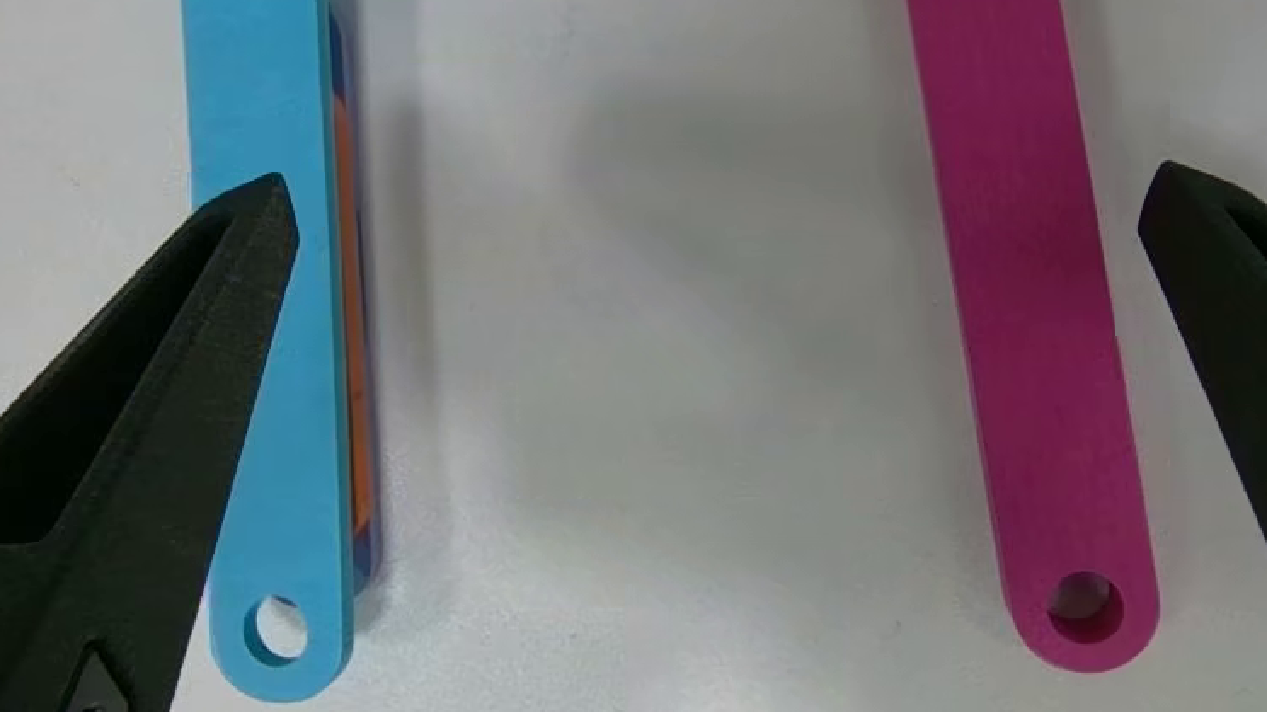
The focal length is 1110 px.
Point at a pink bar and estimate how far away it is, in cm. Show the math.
Location: (1053, 421)
Opposite edges: (935, 170), (1084, 145)
Size in pixels = sqrt((1084 - 935)^2 + (170 - 145)^2) = 151 px
Actual size ≈ 1.8 cm
Distance = focal length * actual size / size in pixels = 1110 * 1.8 / 151 = 13.2 cm
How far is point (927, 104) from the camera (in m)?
0.138
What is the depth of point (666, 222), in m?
0.151
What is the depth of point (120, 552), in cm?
8.4
